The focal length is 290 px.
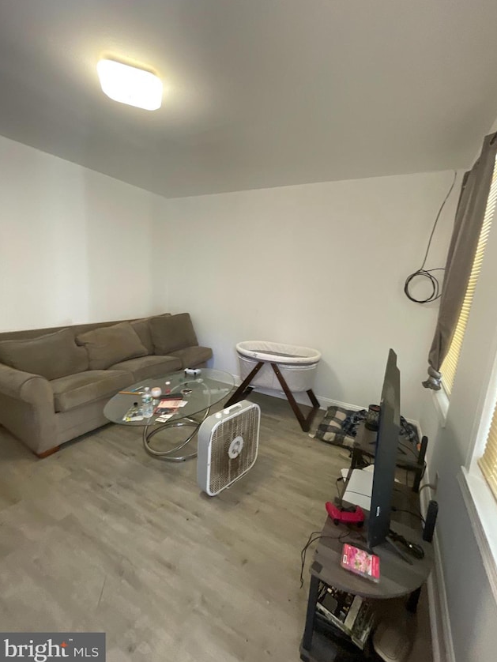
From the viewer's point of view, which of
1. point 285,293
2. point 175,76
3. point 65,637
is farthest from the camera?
point 285,293

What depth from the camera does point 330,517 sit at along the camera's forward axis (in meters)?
1.19

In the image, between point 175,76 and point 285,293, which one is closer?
point 175,76

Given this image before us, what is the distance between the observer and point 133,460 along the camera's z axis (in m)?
2.19

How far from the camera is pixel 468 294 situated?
6.28 ft

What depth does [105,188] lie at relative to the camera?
3.30 meters

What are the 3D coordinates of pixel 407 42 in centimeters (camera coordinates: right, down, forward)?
(66, -121, 121)

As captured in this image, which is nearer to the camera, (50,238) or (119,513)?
(119,513)

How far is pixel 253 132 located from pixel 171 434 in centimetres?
249

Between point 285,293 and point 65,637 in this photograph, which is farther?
point 285,293

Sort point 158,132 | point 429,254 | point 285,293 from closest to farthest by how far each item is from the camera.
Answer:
point 158,132 < point 429,254 < point 285,293

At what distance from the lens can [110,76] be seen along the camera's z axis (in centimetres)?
143

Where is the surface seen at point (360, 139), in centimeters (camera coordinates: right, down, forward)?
(79, -135, 204)

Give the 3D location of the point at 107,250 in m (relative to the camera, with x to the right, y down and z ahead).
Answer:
(-1.67, -0.96, 3.45)

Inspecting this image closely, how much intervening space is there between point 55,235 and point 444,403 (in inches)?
145

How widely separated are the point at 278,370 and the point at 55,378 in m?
1.97

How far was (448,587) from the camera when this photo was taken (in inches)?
47.5

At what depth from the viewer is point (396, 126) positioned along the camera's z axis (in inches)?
72.6

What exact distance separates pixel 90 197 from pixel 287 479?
3.39 metres

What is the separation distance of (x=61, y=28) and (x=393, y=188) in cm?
261

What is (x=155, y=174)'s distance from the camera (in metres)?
3.14

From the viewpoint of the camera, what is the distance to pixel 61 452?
2227 millimetres

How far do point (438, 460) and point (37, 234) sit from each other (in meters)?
3.71
